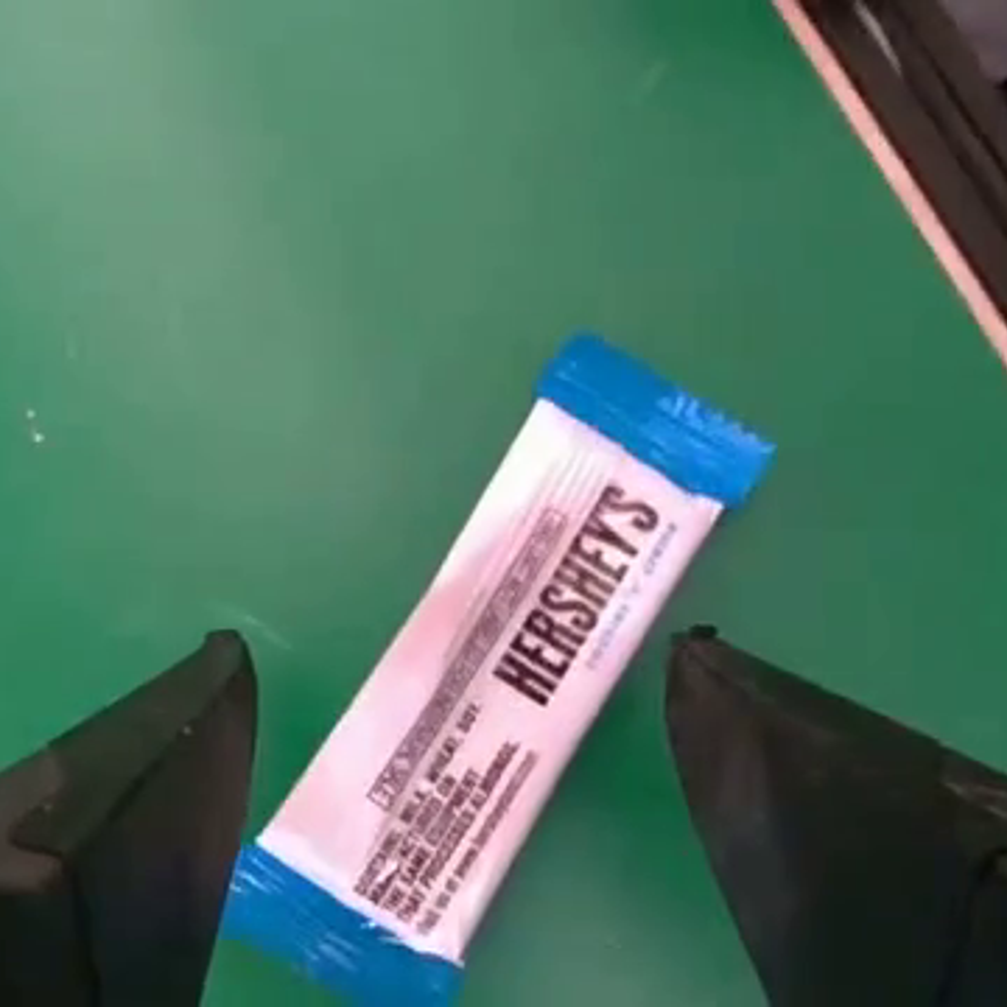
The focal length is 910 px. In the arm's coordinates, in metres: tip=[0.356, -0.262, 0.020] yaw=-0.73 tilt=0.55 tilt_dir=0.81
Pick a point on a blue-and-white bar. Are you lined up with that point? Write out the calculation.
Blue-and-white bar: pixel (502, 672)
Going straight down, the gripper lands at: (460, 671)
Offset right in the image ~ 0.006 m
Offset up in the image ~ 0.000 m
Image right, in the arm's axes = (cos(yaw), sin(yaw)) = (cos(-0.73), sin(-0.73)) = (0.745, -0.667)
Image up, in the arm's axes = (-sin(yaw), cos(yaw)) = (0.667, 0.745)
Move = offset right * image right + offset up * image up = 0.006 * (0.745, -0.667) + 0.000 * (0.667, 0.745) = (0.004, -0.004) m
Goal = tip + move = (0.356, -0.262) + (0.004, -0.004) = (0.360, -0.266) m
Distance to move = sqrt(0.004**2 + (-0.004)**2) = 0.006 m
Lined up (within 0.02 m)? 0.006 < 0.02, so yes
